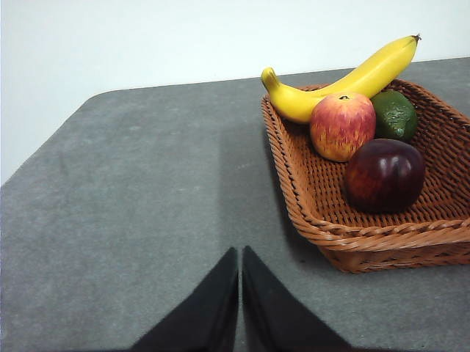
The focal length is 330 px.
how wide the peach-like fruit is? 6.8 cm.
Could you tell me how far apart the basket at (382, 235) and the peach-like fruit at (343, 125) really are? 16.1 cm.
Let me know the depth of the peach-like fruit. 34.1 cm.
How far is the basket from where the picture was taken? 20.7 cm.
